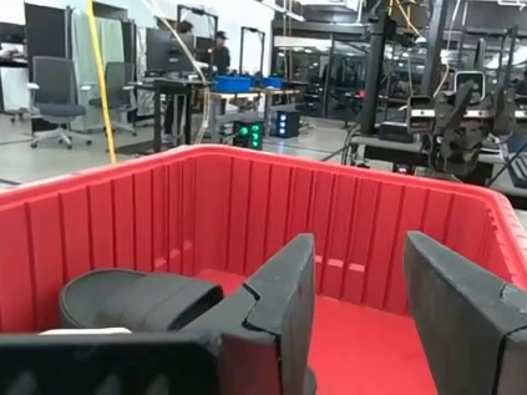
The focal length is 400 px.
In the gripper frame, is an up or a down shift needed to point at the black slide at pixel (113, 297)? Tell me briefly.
You'd move down.
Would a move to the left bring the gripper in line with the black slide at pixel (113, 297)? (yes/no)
yes
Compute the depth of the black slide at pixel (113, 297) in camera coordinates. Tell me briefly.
346 mm or so.
